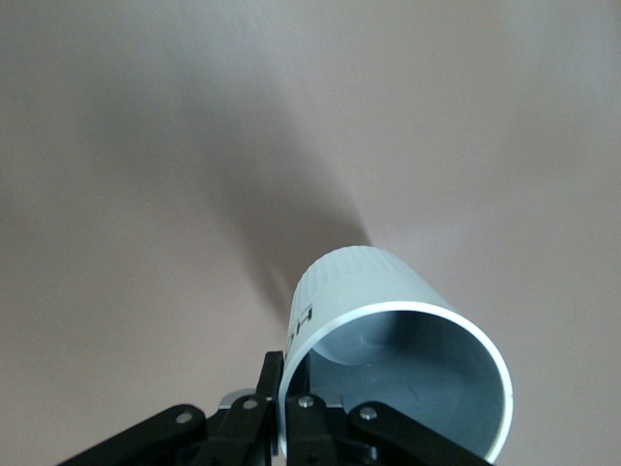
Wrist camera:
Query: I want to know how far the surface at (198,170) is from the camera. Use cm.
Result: 26.5
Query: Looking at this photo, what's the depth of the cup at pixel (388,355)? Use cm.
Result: 22.4
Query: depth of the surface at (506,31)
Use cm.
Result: 26.5
